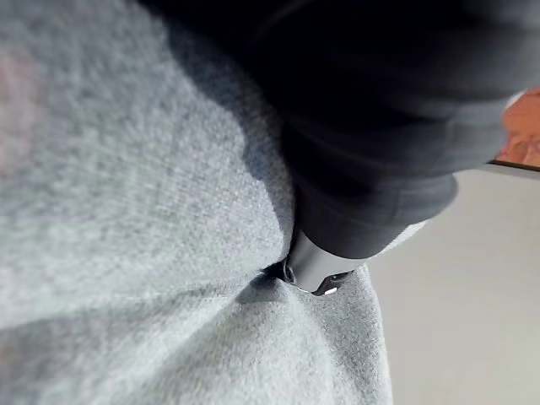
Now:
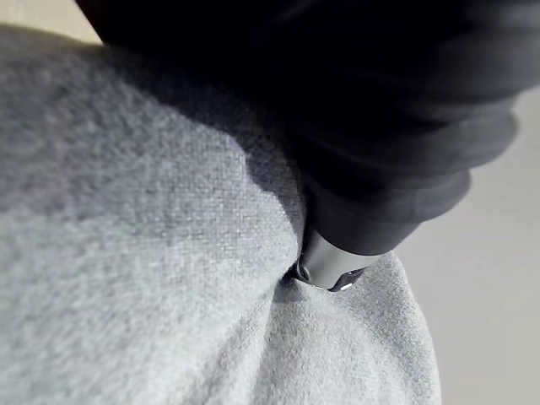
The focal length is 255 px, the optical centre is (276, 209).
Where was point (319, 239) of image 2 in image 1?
moved
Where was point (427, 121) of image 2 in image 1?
on the gripper
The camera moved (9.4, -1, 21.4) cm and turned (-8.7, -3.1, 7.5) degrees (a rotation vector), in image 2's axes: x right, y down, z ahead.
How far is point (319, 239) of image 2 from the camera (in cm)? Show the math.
Match in image 1: it moved, so can't triangulate
Estimated depth ≈ 7.4 cm
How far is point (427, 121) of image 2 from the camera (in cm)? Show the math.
Match in image 1: it moves with the camera, so can't triangulate
Estimated depth ≈ 5.2 cm
